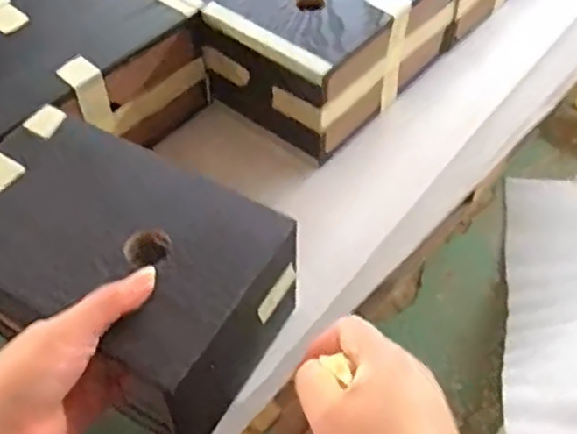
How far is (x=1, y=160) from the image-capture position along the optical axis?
0.456 meters

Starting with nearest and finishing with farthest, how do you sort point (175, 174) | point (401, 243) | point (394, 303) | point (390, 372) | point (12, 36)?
point (390, 372), point (175, 174), point (12, 36), point (401, 243), point (394, 303)

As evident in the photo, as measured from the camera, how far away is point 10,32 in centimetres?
55.0

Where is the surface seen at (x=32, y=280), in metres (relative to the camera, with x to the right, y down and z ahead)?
(-0.156, 0.038, 0.408)

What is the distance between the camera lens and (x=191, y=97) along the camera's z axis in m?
0.626

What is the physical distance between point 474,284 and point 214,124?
1.730ft

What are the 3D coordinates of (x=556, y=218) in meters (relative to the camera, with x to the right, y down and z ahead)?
(0.403, 0.002, 1.002)

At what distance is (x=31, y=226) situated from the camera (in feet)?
1.414

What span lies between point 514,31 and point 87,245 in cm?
50.8

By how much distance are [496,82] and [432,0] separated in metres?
0.109

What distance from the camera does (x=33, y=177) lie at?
0.458 meters

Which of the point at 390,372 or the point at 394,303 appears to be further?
the point at 394,303

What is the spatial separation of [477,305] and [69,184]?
0.677 metres

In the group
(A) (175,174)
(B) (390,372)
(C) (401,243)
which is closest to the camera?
(B) (390,372)

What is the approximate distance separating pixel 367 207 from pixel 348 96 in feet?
0.320

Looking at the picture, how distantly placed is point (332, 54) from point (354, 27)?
4.5 cm

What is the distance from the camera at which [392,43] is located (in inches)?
23.21

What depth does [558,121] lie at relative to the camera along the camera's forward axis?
1175 mm

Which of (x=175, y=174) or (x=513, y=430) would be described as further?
(x=513, y=430)

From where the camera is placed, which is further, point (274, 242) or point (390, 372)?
point (274, 242)

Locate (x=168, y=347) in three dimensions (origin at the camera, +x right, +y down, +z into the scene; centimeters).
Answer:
(-6.7, 7.3, 37.6)

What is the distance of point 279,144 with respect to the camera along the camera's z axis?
0.625 m

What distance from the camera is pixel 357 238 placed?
55.1cm
